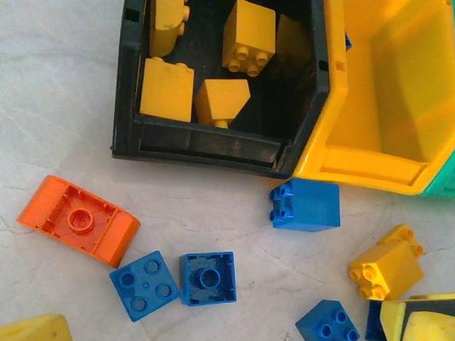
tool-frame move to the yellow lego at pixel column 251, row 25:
right 1.2 cm, up 8.4 cm, forward 21.0 cm
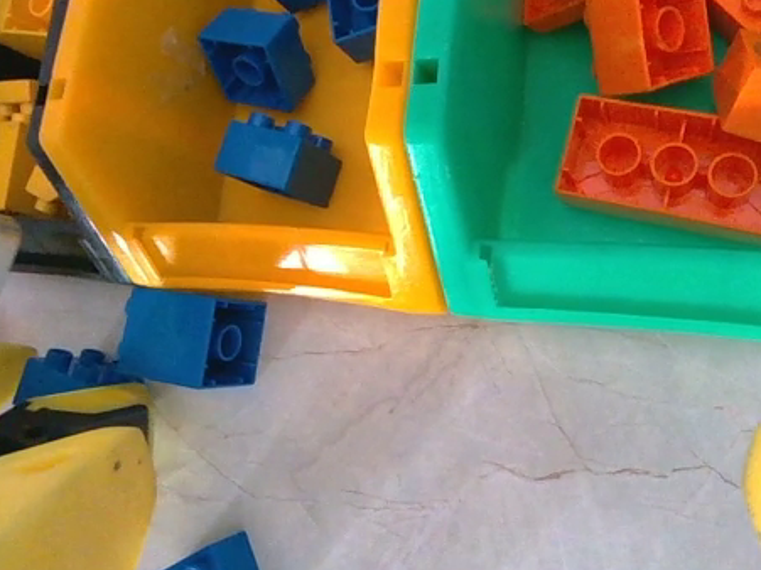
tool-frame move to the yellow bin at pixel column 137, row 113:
left 10.4 cm, up 0.2 cm, forward 14.9 cm
